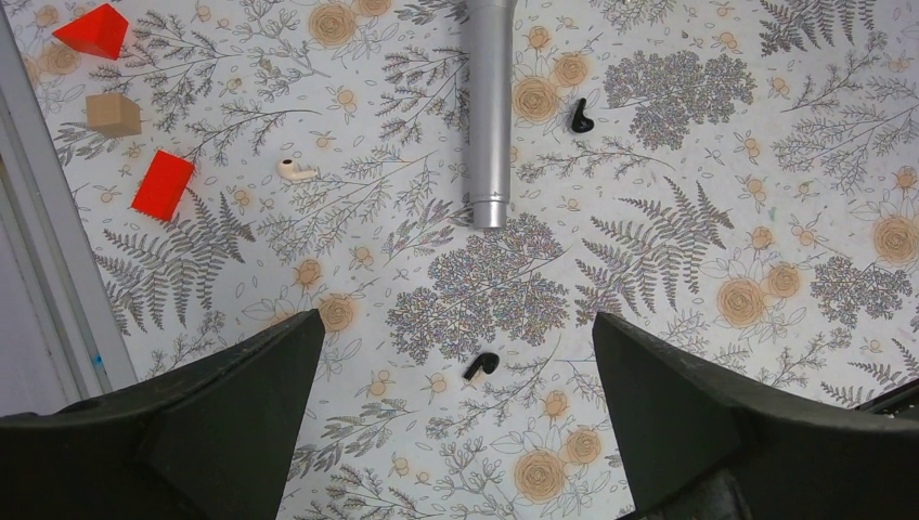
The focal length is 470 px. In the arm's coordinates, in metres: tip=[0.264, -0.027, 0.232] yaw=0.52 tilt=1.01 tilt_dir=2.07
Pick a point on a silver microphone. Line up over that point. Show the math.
Silver microphone: pixel (483, 168)
Going straight down, the gripper lands at: (451, 326)
Gap right in the picture: about 0.024 m
Gap up in the picture: about 0.119 m
Picture right, in the arm's axes = (cos(yaw), sin(yaw)) = (cos(0.52), sin(0.52)) = (0.868, 0.497)
Picture up, in the arm's axes = (-sin(yaw), cos(yaw)) = (-0.497, 0.868)
Move = gap right * picture right + gap up * picture up = 0.024 * (0.868, 0.497) + 0.119 * (-0.497, 0.868) = (-0.038, 0.115) m
New position = tip + move = (0.264, -0.027) + (-0.038, 0.115) = (0.226, 0.088) m
Length of the move = sqrt((-0.038)^2 + 0.115^2) = 0.121 m
Lined up to begin with (within 0.02 m)? 0.121 >= 0.02, so no
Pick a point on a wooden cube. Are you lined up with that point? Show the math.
Wooden cube: pixel (113, 113)
Going straight down, the gripper lands at: (451, 326)
Gap right in the picture: about -0.260 m
Gap up in the picture: about 0.160 m
Picture right, in the arm's axes = (cos(yaw), sin(yaw)) = (cos(0.52), sin(0.52)) = (0.868, 0.497)
Picture up, in the arm's axes = (-sin(yaw), cos(yaw)) = (-0.497, 0.868)
Move = gap right * picture right + gap up * picture up = -0.260 * (0.868, 0.497) + 0.160 * (-0.497, 0.868) = (-0.305, 0.010) m
New position = tip + move = (0.264, -0.027) + (-0.305, 0.010) = (-0.041, -0.017) m
Length of the move = sqrt((-0.305)^2 + 0.010^2) = 0.305 m
Lined up (within 0.02 m)? 0.305 >= 0.02, so no
